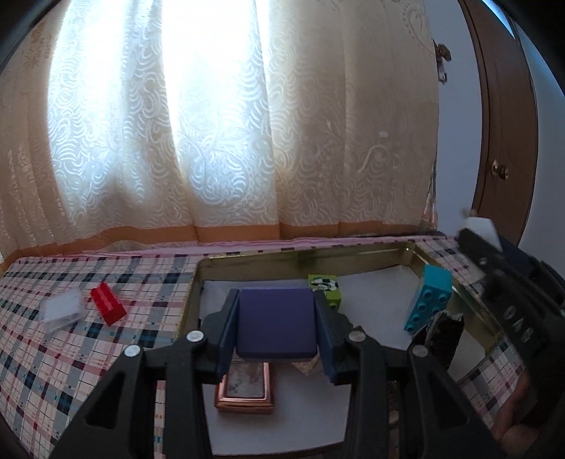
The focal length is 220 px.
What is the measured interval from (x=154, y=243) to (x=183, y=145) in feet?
0.593

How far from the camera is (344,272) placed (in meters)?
0.270

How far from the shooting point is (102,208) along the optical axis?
0.313m

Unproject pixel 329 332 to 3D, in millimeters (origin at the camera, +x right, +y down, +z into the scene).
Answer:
(22, 37, 81)

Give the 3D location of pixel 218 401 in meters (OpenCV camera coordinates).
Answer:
(-0.040, 0.111, 0.116)

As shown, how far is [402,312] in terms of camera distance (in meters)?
0.207

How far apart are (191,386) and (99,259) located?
1.279 ft

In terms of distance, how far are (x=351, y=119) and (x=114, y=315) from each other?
417 millimetres

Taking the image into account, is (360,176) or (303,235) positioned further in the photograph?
(303,235)

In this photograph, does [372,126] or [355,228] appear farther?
[355,228]

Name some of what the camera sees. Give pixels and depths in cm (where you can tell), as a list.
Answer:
- green block [326, 287]
- cyan brick [429, 298]: 15.3 cm
- red brick [107, 307]: 18.9 cm
- copper-framed tile [245, 388]: 12.8 cm
- curtain [229, 123]: 25.6 cm
- gold-rimmed tray [303, 255]: 25.6 cm

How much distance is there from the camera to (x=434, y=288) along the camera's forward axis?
15.0 cm

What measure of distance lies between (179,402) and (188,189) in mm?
318

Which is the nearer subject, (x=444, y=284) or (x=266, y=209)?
(x=444, y=284)

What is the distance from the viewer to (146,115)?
223 millimetres

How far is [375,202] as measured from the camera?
0.355 m

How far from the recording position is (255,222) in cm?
35.1

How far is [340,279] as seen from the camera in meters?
0.266
